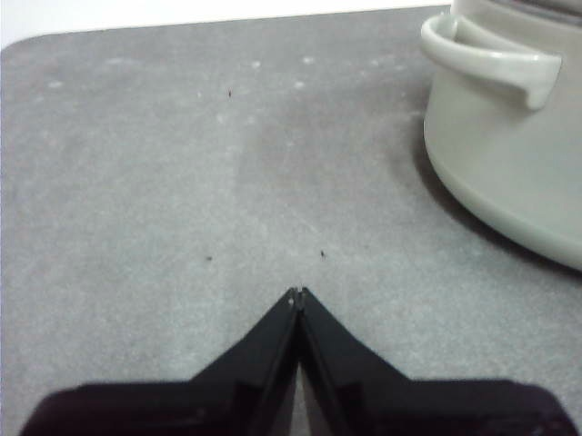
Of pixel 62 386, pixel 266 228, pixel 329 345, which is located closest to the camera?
pixel 329 345

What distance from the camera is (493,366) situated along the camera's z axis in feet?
0.660

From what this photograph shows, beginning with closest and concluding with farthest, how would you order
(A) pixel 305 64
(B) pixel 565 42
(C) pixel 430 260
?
(B) pixel 565 42
(C) pixel 430 260
(A) pixel 305 64

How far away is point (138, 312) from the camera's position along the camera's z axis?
23.5 cm

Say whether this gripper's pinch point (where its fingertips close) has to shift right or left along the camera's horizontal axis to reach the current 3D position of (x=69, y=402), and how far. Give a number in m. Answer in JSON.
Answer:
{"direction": "left", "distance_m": 0.030}

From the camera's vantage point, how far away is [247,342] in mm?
94

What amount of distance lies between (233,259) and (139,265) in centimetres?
5.9

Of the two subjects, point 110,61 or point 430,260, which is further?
point 110,61

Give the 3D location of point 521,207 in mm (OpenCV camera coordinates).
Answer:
(120, -6, 222)

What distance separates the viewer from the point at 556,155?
0.195 meters

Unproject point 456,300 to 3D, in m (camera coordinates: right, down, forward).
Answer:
(0.089, 0.046, 0.232)

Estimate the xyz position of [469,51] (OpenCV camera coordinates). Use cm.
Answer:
(7.6, -7.4, 18.4)

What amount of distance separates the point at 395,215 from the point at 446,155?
5.2 cm

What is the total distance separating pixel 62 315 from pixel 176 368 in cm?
8.0

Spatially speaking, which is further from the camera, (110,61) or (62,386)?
(110,61)

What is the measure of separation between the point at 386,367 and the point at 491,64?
0.152 metres

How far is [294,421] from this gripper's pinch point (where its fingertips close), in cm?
8.3

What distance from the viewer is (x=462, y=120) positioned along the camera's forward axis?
9.49 inches

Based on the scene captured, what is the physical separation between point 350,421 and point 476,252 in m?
0.221

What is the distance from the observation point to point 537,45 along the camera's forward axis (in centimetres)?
18.5

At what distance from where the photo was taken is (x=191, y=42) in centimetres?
58.6

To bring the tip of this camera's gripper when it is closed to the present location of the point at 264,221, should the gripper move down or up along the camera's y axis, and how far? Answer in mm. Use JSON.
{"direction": "up", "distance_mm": 25}

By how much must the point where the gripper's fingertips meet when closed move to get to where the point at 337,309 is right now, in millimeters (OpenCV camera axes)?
(22, 24, 98)

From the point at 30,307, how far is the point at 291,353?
203 millimetres

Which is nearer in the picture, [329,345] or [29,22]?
[329,345]

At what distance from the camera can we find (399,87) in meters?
0.442

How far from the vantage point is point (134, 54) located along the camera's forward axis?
556mm
